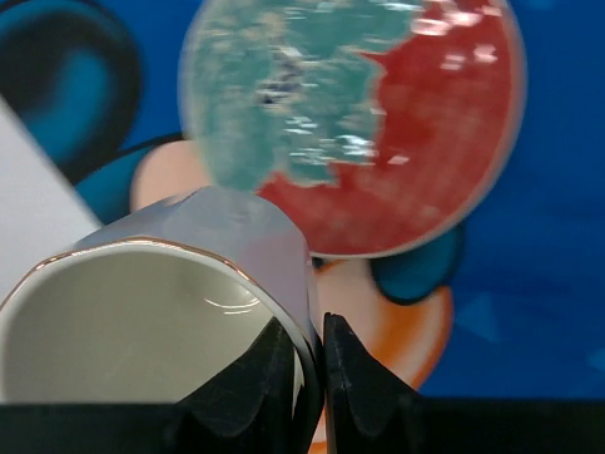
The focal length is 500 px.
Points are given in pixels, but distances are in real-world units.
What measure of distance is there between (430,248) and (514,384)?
0.359 feet

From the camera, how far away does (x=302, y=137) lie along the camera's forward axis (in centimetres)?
33.8

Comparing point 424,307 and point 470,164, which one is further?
point 424,307

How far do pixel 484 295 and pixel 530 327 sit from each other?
0.04 meters

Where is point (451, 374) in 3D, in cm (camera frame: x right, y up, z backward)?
(10.4, -10.2, -33.6)

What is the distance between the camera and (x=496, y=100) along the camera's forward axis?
31.2 centimetres

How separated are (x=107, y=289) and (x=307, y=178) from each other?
0.662 ft

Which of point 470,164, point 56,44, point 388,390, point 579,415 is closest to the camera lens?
point 579,415

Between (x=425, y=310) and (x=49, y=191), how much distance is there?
290mm

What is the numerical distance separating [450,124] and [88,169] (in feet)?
0.85

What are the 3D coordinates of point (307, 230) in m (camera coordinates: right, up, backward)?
(0.003, -0.002, -0.332)

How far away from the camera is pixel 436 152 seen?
1.061ft

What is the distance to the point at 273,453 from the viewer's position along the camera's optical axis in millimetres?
88

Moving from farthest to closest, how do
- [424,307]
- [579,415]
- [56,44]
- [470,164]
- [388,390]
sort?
[56,44]
[424,307]
[470,164]
[388,390]
[579,415]

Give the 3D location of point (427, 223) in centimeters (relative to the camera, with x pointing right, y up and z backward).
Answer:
(8.1, 0.2, -31.7)

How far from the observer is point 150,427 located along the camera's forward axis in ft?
0.12

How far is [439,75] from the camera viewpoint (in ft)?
1.06

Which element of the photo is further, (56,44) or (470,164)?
(56,44)

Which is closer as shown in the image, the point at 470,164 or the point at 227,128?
the point at 470,164

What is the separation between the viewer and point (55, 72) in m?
0.37

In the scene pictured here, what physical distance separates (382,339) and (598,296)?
14.6cm

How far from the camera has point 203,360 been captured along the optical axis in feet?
0.62

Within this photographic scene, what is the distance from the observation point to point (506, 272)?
33.0 cm
